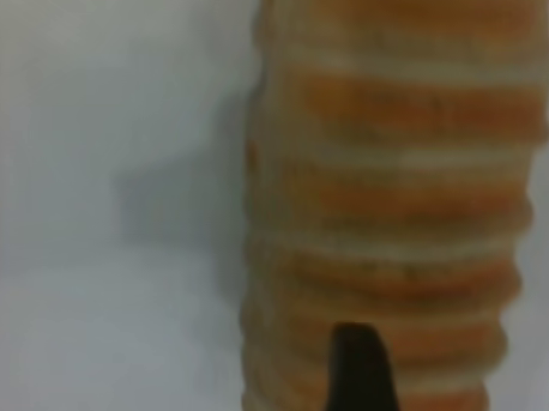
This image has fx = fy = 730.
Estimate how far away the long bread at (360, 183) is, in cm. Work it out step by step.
True size ~ 6.2 cm
Edge pixels: (245, 175), (529, 196)
Size in pixels = sqrt((529 - 245)**2 + (196 - 175)**2) = 285 px
Distance = focal length * true size / size in pixels = 730 * 6.2 / 285 = 15.9 cm
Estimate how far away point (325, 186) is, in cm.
14.9
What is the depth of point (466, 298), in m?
0.155
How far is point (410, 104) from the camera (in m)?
0.145
